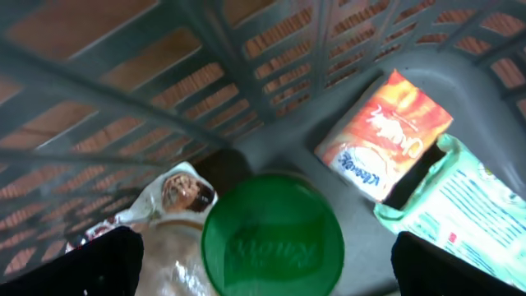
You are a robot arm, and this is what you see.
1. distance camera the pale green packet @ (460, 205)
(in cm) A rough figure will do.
About 16 centimetres.
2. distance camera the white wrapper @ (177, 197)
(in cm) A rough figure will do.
About 19 centimetres.
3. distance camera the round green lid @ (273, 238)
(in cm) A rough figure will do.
About 12 centimetres.
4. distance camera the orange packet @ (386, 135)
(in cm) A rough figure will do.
About 17 centimetres.
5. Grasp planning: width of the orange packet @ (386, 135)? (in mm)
About 72 millimetres.
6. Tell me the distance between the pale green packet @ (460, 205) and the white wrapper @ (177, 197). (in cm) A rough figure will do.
About 18 centimetres.
